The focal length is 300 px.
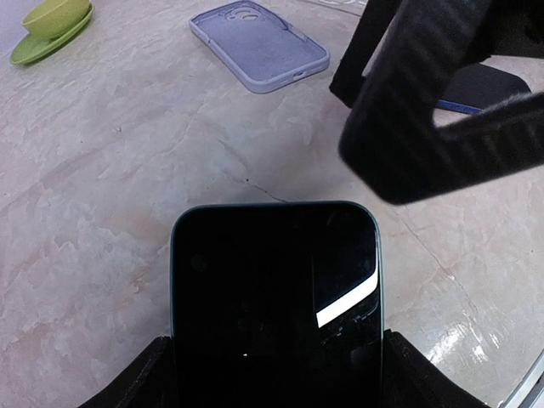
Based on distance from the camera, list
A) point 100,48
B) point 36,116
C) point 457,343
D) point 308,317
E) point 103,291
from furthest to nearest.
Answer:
point 100,48 > point 36,116 > point 103,291 > point 457,343 > point 308,317

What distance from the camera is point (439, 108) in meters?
0.201

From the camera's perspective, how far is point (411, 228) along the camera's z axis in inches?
6.23

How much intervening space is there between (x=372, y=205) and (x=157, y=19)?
0.319 m

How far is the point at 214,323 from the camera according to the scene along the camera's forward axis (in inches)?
3.56

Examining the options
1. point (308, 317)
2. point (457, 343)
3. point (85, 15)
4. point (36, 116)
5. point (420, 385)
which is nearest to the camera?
point (420, 385)

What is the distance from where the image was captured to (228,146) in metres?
0.192

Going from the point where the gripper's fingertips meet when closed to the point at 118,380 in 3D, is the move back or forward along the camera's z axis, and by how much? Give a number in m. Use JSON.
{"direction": "back", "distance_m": 0.030}

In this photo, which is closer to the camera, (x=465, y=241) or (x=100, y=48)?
(x=465, y=241)

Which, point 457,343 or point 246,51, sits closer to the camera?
point 457,343

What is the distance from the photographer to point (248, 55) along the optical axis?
0.235 metres

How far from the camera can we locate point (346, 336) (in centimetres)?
8.9

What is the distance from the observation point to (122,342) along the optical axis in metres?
0.136

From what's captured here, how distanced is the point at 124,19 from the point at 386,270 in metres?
0.410

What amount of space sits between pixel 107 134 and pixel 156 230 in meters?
0.100

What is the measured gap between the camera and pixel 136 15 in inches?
12.14

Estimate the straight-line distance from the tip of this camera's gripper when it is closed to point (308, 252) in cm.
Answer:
3.7

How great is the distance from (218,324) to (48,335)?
134 millimetres

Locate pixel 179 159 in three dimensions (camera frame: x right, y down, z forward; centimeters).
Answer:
(-6.1, -2.9, 18.9)

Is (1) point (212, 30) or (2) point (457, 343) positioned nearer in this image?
(2) point (457, 343)

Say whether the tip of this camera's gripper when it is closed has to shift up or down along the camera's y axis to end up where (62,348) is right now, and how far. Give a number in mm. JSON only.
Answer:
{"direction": "down", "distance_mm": 34}

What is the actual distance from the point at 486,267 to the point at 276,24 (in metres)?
0.271

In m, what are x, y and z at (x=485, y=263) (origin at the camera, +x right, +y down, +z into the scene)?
(0.126, 0.035, 0.145)

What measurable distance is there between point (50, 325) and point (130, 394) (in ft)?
0.421

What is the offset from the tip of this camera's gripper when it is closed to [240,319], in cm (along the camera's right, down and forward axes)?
(-1.1, -1.4, -0.3)

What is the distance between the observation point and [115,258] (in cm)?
15.8

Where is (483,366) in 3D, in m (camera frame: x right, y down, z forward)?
(0.113, 0.087, 0.117)
